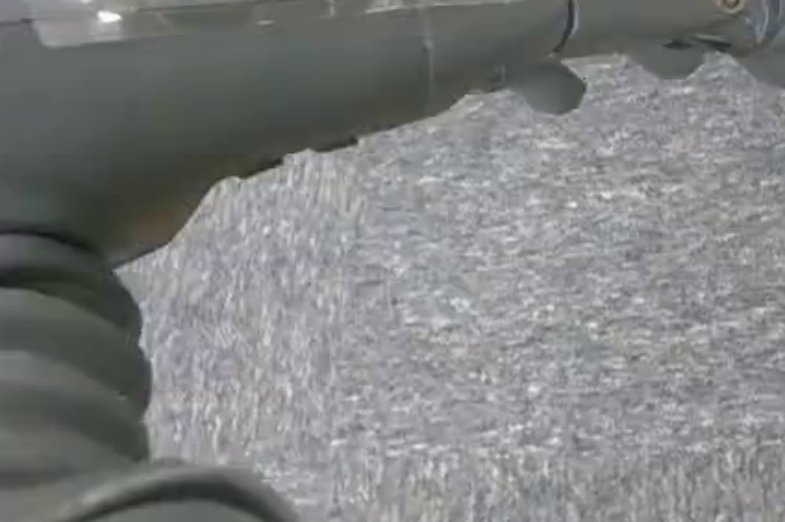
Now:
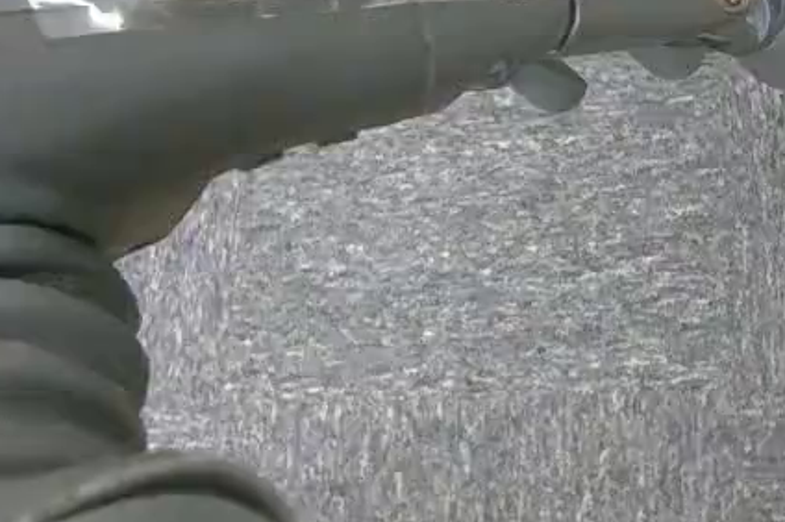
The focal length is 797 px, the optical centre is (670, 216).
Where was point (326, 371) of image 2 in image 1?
[431, 427]
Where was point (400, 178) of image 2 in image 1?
[504, 231]
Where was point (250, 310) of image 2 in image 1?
[357, 365]
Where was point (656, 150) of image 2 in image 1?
[765, 197]
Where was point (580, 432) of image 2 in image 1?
[693, 494]
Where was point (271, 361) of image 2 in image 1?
[377, 417]
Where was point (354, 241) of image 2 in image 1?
[459, 295]
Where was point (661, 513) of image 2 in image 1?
out of view
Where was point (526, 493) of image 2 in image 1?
out of view
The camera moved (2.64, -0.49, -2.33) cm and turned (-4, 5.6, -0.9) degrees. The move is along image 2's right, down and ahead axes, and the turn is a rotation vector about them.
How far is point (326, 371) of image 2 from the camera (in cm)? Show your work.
Same point in image 1: (431, 427)
Lens distortion: small
Corrected for the turn = (431, 427) rotated by (4, -5.6, 0.9) degrees = (345, 370)
Disparity in x = 345 - 326 = 19 px
Pixels from centre = 345 - 670 = -325 px
Depth = (focal length · move right - pixels from centre · move ahead) / disparity = (797 · 2.64 - (-325) · (-2.33)) / 19 = (2104.08 - 757.25) / 19 = 1346.83 / 19 = 70.9 cm
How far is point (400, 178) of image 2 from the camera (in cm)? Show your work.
Same point in image 1: (504, 231)
Lens distortion: small
Corrected for the turn = (504, 231) rotated by (4, -5.6, 0.9) degrees = (421, 172)
Disparity in x = 421 - 400 = 21 px
Pixels from centre = 421 - 670 = -249 px
Depth = (focal length · move right - pixels from centre · move ahead) / disparity = (797 · 2.64 - (-249) · (-2.33)) / 21 = (2104.08 - 580.17) / 21 = 1523.91 / 21 = 72.6 cm
